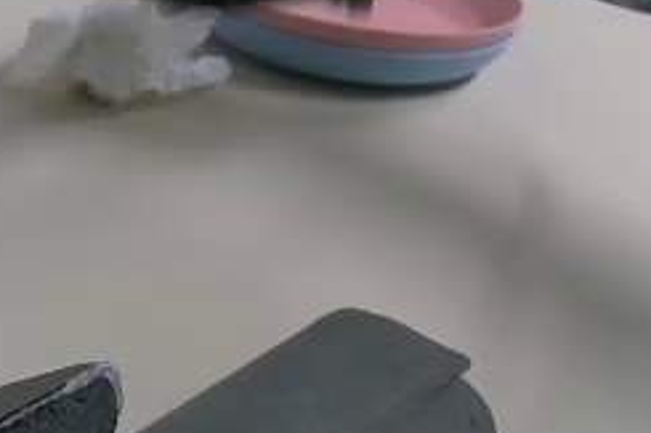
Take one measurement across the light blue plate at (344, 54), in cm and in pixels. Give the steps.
Physical span ≈ 13.3 cm
Edge pixels: (225, 43), (481, 68)
Apparent span = √((481 - 225)² + (68 - 43)²) = 257 px
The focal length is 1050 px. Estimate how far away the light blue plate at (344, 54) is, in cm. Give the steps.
Depth = focal length × physical span / apparent span = 1050 × 13.3 / 257 = 54.3 cm
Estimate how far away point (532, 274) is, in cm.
40.3
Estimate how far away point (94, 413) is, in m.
0.097
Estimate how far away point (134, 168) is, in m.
0.418
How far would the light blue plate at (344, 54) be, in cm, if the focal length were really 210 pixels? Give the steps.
Depth = focal length × physical span / apparent span = 210 × 13.3 / 257 = 10.9 cm
